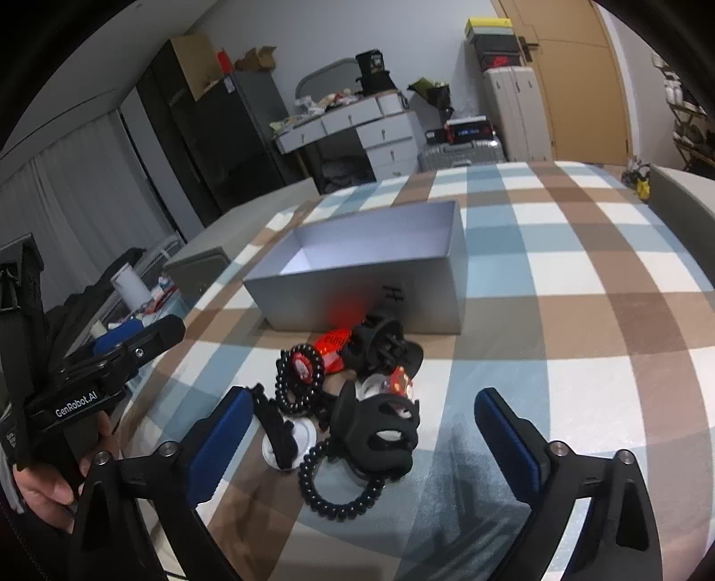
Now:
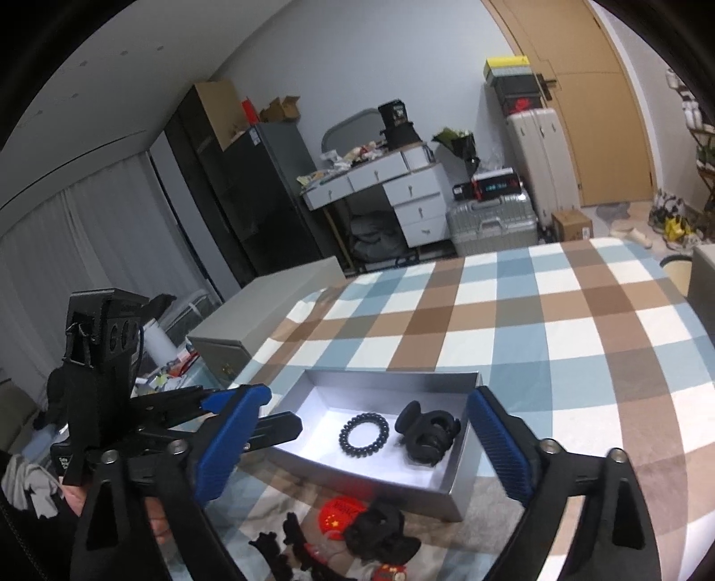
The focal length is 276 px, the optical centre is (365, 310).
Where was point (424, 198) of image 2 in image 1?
[396, 141]
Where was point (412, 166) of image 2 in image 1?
[386, 111]
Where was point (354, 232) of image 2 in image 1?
[325, 175]
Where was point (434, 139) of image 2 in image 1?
[409, 88]
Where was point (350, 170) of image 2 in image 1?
[324, 114]
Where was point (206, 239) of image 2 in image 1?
[176, 191]
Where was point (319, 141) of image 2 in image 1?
[294, 89]
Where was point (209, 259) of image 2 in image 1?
[178, 211]
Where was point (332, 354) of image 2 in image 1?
hidden
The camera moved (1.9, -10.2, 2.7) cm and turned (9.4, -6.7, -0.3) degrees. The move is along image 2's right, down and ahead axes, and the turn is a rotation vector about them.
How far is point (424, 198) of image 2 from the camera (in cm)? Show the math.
In image 1: (396, 141)
Lens distortion: too large to triangulate
Depth by eye ≈ 155.3 cm
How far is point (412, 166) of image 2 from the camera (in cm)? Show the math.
In image 1: (386, 111)
Lens distortion: too large to triangulate
Depth by eye ≈ 147.4 cm
